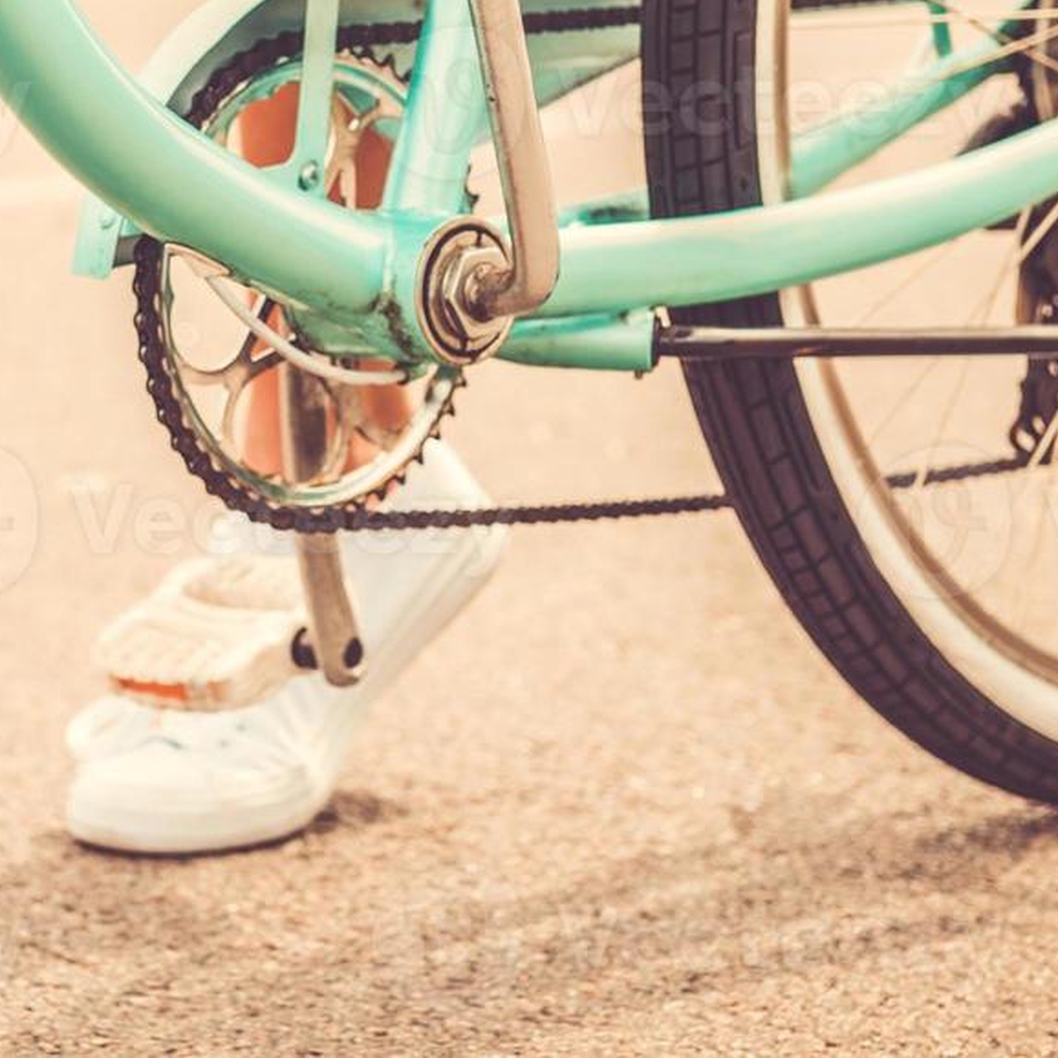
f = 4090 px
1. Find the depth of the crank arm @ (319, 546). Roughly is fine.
6 feet
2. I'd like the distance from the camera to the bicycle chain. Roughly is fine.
6 feet
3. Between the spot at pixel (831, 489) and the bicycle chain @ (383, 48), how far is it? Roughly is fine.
1 foot
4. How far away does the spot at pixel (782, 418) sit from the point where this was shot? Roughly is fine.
6 feet
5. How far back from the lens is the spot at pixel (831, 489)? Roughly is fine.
6 feet
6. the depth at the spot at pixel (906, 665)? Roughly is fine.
6 feet
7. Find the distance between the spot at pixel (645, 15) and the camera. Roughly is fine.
6 feet
